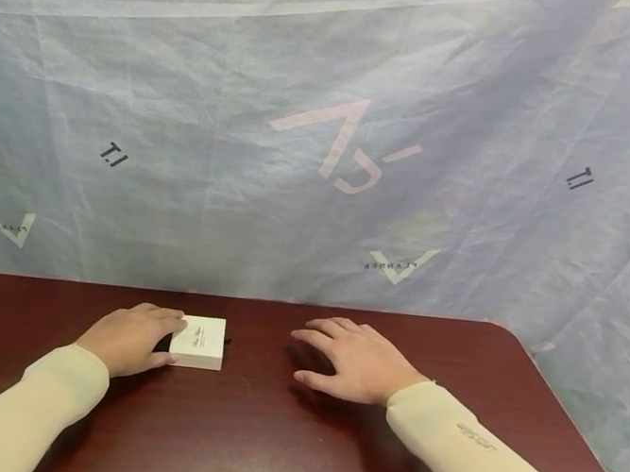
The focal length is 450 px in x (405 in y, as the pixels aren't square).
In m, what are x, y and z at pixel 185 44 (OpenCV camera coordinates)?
(-0.131, -0.220, 0.434)

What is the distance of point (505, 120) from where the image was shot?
612 millimetres

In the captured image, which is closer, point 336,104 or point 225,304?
point 336,104

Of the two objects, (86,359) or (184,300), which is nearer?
(86,359)

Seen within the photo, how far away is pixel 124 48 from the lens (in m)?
0.43

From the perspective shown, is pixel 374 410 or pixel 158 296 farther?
pixel 158 296

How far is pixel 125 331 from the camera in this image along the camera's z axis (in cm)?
53.6

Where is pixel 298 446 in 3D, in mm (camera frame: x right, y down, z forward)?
(-23, 300, 596)

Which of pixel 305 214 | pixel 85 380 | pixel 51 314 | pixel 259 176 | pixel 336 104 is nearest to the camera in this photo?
pixel 85 380

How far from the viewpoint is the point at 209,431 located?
1.894 ft

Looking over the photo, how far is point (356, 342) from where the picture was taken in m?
0.63

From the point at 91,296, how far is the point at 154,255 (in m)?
0.18

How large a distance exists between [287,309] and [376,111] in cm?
40.7

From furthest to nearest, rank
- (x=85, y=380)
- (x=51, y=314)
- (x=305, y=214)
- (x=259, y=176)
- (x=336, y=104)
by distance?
(x=51, y=314) → (x=305, y=214) → (x=259, y=176) → (x=336, y=104) → (x=85, y=380)

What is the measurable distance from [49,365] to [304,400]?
0.35 m

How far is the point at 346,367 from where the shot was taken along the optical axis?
0.60 m

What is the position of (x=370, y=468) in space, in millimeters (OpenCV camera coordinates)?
(65, 322, 601)

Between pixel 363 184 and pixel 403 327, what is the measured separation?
14.98 inches

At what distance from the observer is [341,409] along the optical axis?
0.66 metres

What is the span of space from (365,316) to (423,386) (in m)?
0.32

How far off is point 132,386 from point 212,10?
0.55 m

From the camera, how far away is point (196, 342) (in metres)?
0.65

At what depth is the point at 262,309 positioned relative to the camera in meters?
0.76
